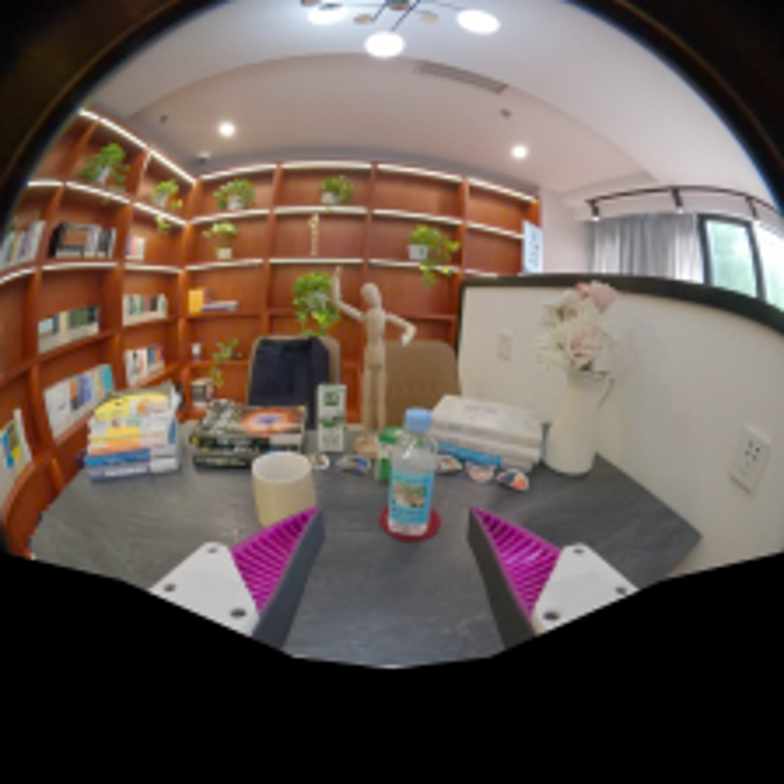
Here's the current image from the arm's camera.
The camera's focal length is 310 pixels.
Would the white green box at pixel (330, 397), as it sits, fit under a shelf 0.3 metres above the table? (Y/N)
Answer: Y
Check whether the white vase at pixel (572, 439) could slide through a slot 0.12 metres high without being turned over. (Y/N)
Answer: N
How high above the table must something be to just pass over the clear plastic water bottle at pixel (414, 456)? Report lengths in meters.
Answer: 0.168 metres
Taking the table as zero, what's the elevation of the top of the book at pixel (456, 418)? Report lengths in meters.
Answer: 0.080 metres
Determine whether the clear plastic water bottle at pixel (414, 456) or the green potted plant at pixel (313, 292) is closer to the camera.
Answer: the clear plastic water bottle
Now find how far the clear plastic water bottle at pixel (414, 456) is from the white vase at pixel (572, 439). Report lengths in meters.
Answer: 0.367 metres
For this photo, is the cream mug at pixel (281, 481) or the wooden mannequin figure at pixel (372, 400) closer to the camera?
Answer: the cream mug
